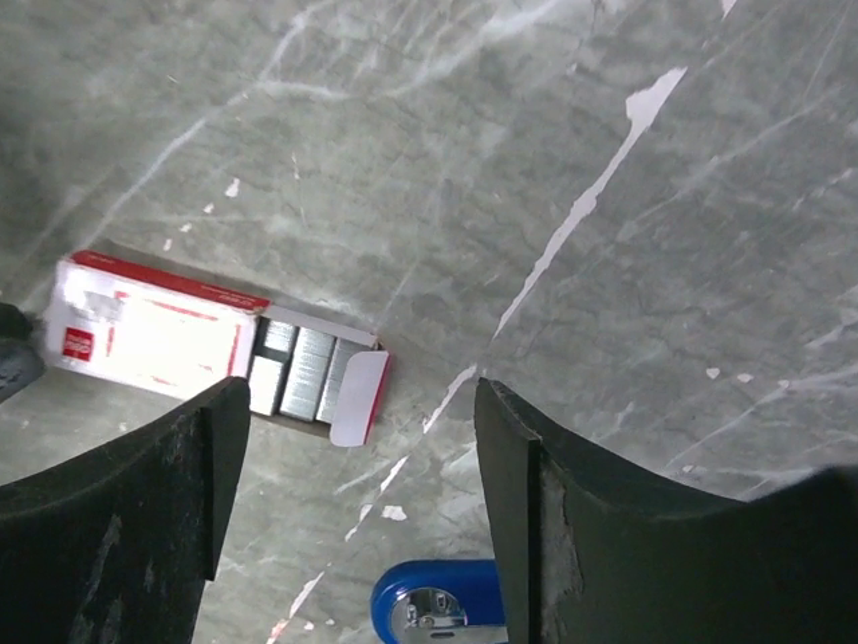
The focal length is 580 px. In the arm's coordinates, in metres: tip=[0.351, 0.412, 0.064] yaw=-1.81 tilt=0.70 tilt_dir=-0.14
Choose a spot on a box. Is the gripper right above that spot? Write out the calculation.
Box: pixel (149, 329)
Going straight down, the gripper lands at: (376, 353)
Offset right in the picture ≈ -0.074 m
Offset up in the picture ≈ 0.008 m
Picture right, in the arm's axes = (cos(yaw), sin(yaw)) = (cos(-1.81), sin(-1.81)) = (-0.237, -0.972)
Picture up, in the arm's axes = (-sin(yaw), cos(yaw)) = (0.972, -0.237)
Move = offset right × picture right + offset up × picture up = -0.074 × (-0.237, -0.972) + 0.008 × (0.972, -0.237) = (0.025, 0.070) m
New position = tip + move = (0.351, 0.412) + (0.025, 0.070) = (0.376, 0.482) m
Distance to move = √(0.025² + 0.070²) = 0.074 m
Lined up (within 0.02 m)? 0.074 ≥ 0.02, so no
